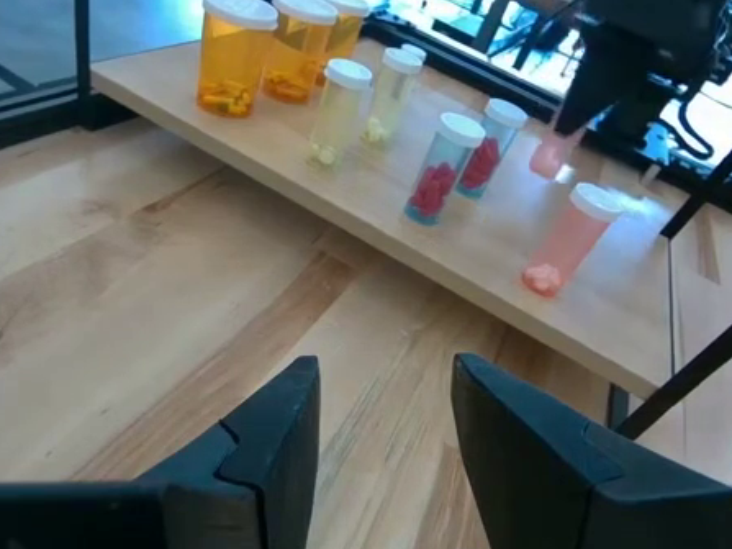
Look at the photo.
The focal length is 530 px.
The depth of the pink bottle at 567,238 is 0.287 metres.
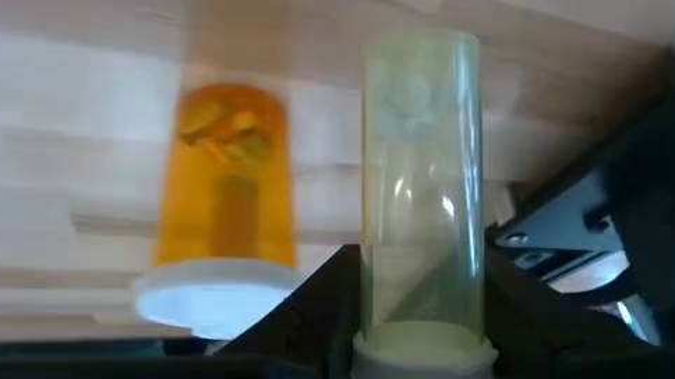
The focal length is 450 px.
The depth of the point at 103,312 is 0.357 metres.
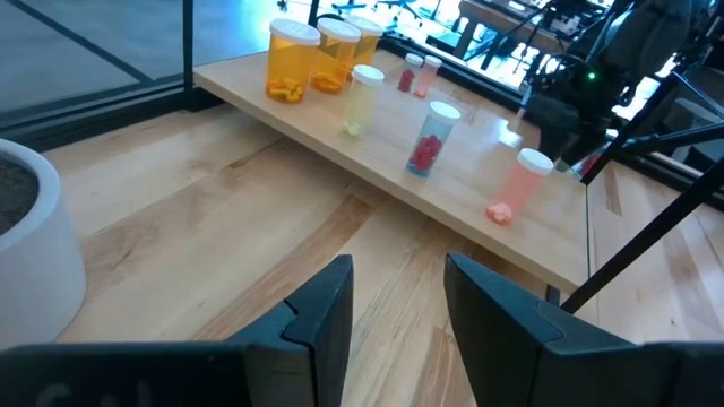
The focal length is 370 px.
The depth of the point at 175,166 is 0.307 metres.
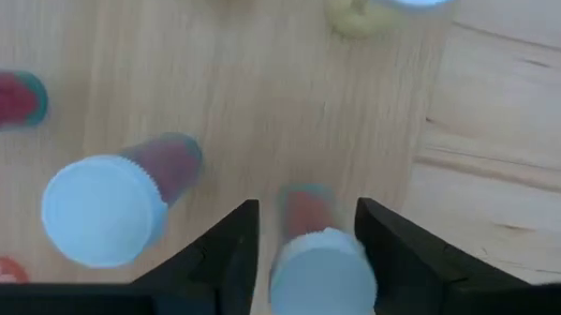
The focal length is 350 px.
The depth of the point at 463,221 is 0.197 metres.
